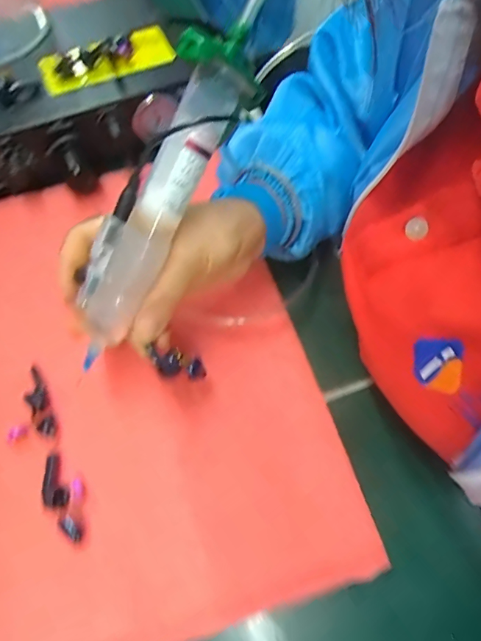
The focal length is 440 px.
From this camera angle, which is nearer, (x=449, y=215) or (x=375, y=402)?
(x=449, y=215)

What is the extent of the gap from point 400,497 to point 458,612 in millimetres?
66

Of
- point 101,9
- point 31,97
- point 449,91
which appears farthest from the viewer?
point 101,9

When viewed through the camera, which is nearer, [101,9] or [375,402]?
[375,402]

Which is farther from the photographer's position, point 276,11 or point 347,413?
point 276,11

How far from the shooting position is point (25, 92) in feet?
1.16

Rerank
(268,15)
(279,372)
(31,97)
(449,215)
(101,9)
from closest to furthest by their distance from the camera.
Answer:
(449,215)
(279,372)
(31,97)
(101,9)
(268,15)

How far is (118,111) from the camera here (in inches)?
14.18

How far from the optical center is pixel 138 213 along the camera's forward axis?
0.24 m

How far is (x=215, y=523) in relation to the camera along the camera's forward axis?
0.859ft

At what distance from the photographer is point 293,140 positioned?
1.061ft

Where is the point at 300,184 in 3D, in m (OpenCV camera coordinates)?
(0.041, -0.094, 0.306)

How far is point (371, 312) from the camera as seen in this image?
0.25m

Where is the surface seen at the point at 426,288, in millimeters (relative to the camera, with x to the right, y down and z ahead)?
(92, -16, 218)

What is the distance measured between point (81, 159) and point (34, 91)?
6.1cm

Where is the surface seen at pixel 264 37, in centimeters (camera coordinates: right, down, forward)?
(4.5, -53.4, 83.7)

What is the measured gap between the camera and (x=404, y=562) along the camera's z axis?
10.62 inches

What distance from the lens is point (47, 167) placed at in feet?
1.25

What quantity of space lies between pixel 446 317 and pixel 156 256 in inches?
6.09

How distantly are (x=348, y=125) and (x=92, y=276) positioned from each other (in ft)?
0.73

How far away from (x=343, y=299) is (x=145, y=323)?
0.17 meters

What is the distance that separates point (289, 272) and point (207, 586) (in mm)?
231

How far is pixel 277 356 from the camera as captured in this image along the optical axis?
11.99 inches
